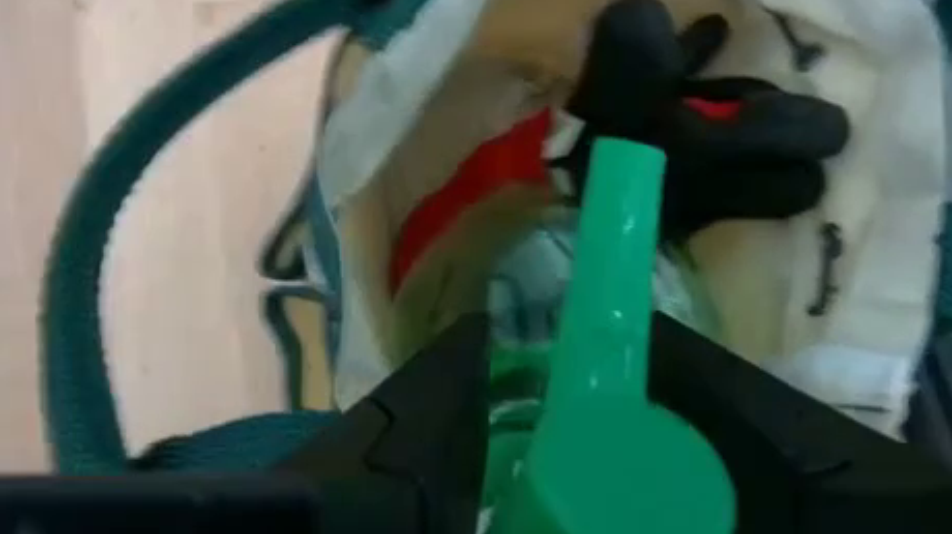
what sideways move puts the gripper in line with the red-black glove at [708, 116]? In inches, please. 1.9 in to the right
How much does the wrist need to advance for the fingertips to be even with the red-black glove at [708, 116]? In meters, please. ~0.084 m
